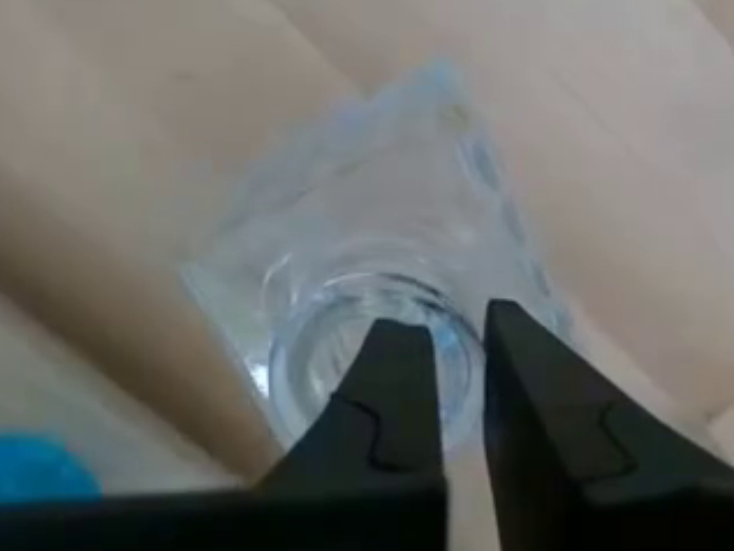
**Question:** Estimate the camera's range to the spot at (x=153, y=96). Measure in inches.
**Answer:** 9.1in.

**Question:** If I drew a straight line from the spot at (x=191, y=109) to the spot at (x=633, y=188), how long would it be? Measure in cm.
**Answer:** 14.6cm.

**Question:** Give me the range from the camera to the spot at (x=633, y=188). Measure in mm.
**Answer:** 245mm.

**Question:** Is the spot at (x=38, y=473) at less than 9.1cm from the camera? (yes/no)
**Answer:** No.

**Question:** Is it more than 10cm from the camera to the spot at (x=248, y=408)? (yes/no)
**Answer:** Yes.

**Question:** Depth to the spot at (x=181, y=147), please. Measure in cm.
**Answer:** 23.6cm.

